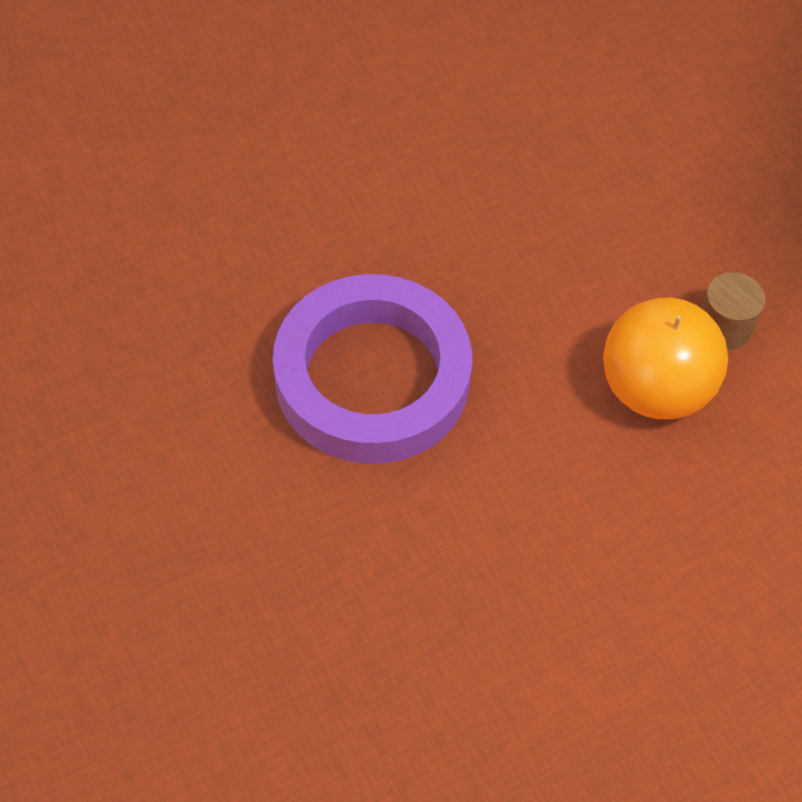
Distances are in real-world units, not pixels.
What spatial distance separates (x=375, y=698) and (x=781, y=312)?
13.32 inches

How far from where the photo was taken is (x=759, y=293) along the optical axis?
825 millimetres

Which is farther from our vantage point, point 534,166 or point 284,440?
point 534,166

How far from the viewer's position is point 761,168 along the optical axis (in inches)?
35.93

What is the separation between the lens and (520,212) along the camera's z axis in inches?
35.08

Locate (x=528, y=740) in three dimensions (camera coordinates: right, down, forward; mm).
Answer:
(64, 170, 723)

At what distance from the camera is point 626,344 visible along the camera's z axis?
30.72 inches

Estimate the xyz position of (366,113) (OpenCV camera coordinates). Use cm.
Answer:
(-2.2, -18.6, 92.9)

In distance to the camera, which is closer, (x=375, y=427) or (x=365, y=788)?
(x=365, y=788)

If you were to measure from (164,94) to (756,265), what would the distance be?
0.392 meters

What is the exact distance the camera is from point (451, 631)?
75.1cm

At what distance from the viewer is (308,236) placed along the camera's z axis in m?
0.879

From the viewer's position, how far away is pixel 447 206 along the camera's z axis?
0.892 metres

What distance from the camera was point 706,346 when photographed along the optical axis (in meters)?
0.775

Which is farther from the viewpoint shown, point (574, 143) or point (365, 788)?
point (574, 143)

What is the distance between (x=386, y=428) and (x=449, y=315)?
0.082 meters

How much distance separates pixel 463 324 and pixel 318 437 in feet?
0.349
